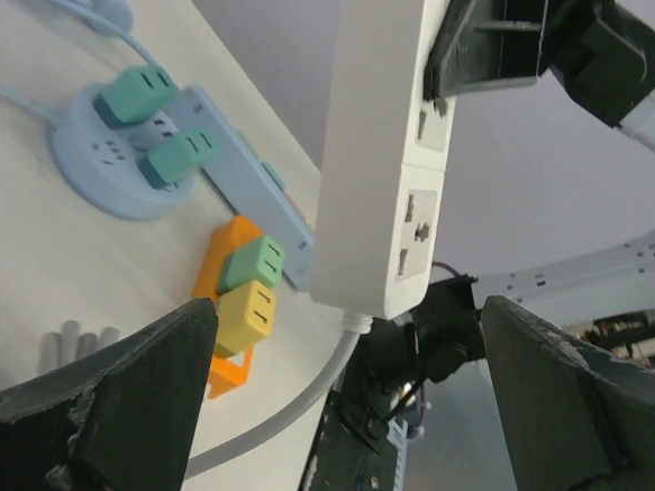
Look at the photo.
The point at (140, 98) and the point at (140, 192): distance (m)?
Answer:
around 0.067m
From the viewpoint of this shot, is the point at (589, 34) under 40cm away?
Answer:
yes
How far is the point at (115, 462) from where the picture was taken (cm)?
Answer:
around 8.8cm
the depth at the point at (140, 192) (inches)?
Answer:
around 14.3in
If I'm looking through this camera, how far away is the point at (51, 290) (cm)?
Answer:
around 30.9cm
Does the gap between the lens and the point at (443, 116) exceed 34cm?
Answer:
no
